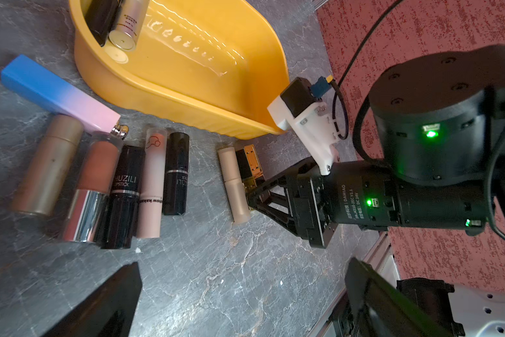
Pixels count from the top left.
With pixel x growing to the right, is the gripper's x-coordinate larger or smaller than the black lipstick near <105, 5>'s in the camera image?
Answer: Larger.
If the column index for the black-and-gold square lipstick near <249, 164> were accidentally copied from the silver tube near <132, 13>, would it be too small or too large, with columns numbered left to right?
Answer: Too small.
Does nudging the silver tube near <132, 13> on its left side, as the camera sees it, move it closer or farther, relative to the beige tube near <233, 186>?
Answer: Closer.
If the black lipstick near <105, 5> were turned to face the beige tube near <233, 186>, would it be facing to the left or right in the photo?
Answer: Right.
